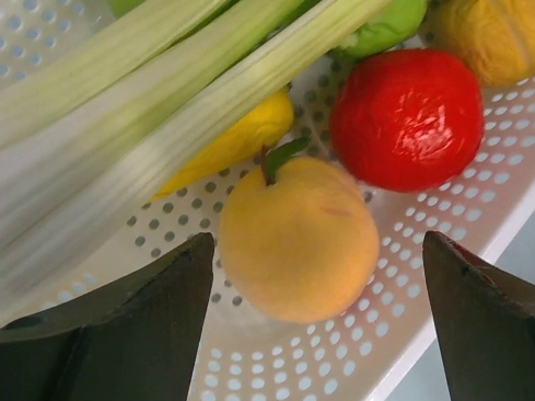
Camera-wise, the orange fruit or the long green-white leek, which is closer? Return JSON. Answer: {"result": "long green-white leek"}
Edge to edge, how wide is the orange fruit (cm)? Round it. Return JSON. Answer: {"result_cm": 8}
Find the distance between the red tomato and the camera. Give it in cm. Round it. Return JSON. Answer: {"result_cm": 20}
How far is the long green-white leek at column 188, row 90 away from the red tomato at column 407, row 117 (cm)? Round it. Return JSON. Answer: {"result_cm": 10}
